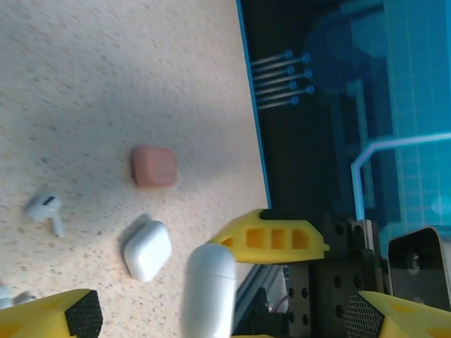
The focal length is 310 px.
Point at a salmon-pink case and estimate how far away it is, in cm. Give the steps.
Position in the image: (152, 166)
Endpoints: (153, 146), (153, 188)
Size in the image = 188 - 146 = 42 px
True size ≈ 4.3 cm
Distance = focal length × true size / size in the image = 310 × 4.3 / 42 = 31.7 cm
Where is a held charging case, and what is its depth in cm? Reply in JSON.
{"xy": [209, 298], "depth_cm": 11.7}
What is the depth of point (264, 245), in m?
0.16
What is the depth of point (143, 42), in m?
0.35
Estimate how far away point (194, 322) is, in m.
0.12
